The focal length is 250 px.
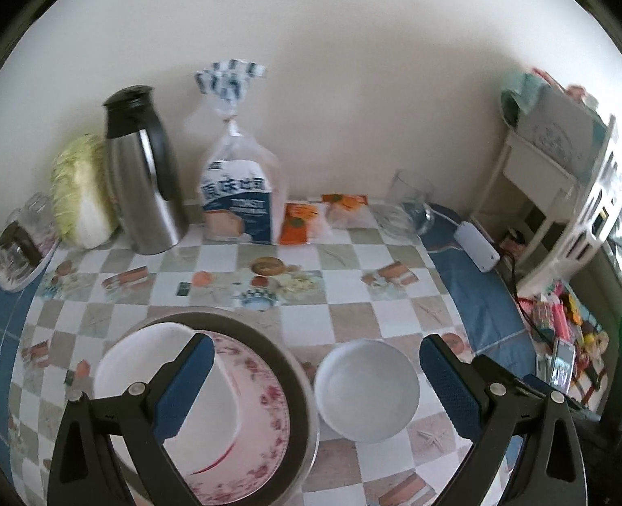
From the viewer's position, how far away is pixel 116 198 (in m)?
0.294

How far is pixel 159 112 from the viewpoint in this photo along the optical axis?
0.346 meters

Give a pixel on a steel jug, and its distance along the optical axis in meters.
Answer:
[140, 173], 0.288 meters

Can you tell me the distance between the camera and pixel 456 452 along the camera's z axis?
0.197m

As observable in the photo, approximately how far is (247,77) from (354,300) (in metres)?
0.384

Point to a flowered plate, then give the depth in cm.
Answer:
(268,409), 20.3 cm

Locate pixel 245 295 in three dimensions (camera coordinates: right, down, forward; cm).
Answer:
(-9.3, 5.9, 34.0)

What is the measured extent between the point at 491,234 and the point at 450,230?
0.282 meters

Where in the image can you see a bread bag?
(239, 198)

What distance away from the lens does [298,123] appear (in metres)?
0.422

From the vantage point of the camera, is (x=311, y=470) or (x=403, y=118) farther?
(x=403, y=118)

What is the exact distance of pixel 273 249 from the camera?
411 millimetres

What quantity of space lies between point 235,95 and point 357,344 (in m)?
0.386

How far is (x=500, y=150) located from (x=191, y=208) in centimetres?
75.9

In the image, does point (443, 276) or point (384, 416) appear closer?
point (384, 416)

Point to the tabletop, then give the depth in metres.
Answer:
[357, 324], 0.327 metres

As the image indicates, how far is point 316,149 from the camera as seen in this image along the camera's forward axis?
465 mm

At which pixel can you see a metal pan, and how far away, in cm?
[292,376], 21.5 cm

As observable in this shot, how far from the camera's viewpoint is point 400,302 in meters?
0.361

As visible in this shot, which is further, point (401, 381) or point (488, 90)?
point (488, 90)

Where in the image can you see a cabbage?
[79, 194]

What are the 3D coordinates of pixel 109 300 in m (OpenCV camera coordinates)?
(-0.319, 0.069, 0.292)

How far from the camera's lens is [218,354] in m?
0.235
